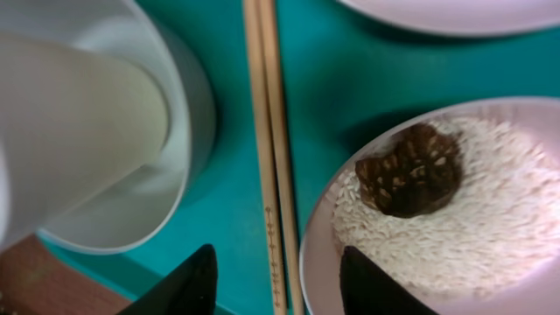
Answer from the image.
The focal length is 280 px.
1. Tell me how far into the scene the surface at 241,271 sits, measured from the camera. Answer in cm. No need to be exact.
about 18 cm
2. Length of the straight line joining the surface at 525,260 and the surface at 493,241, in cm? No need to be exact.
about 2 cm
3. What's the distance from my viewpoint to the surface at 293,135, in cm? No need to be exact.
about 15 cm
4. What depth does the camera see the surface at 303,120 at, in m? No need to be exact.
about 0.14 m
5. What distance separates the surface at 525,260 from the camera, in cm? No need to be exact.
about 13 cm
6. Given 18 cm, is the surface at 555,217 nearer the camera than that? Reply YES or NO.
YES
